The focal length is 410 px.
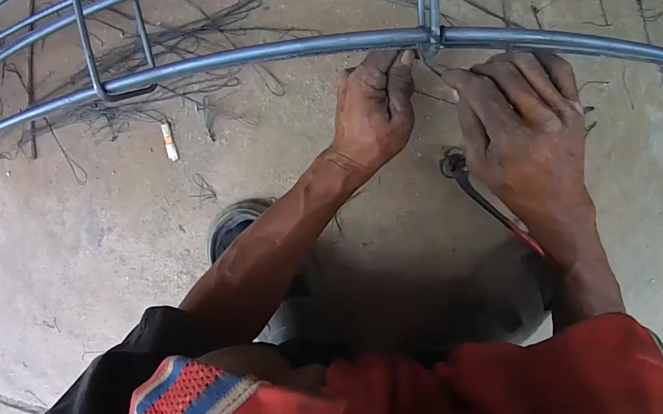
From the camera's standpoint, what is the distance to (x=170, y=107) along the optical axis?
40.6 centimetres

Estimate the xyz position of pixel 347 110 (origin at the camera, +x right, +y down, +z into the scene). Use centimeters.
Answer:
(1.3, -7.5, 31.0)

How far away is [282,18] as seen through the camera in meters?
0.369

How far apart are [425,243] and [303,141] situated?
178mm

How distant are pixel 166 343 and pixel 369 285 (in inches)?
9.68

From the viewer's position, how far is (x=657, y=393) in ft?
0.336

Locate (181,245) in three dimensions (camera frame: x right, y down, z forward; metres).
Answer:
(-0.183, 0.046, 0.473)

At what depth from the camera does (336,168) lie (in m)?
0.325

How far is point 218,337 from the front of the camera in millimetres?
309

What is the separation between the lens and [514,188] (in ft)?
0.753

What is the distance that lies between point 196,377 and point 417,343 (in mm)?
349

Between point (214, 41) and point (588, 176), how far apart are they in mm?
429

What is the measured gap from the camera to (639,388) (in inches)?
4.12

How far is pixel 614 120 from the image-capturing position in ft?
1.215

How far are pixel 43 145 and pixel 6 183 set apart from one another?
112 millimetres

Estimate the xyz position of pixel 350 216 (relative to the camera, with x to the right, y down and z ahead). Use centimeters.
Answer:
(2.0, 1.1, 44.2)

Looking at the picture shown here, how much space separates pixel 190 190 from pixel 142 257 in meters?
0.126

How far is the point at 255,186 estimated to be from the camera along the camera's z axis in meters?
0.436
